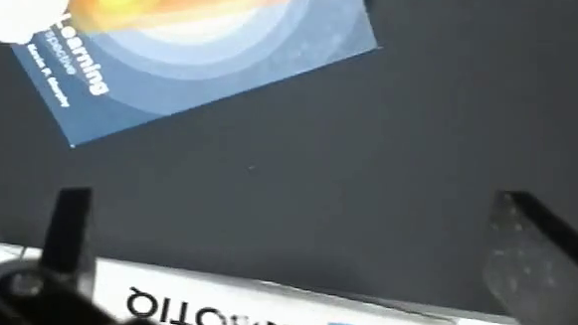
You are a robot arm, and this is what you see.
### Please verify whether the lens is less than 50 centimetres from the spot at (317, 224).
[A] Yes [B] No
B

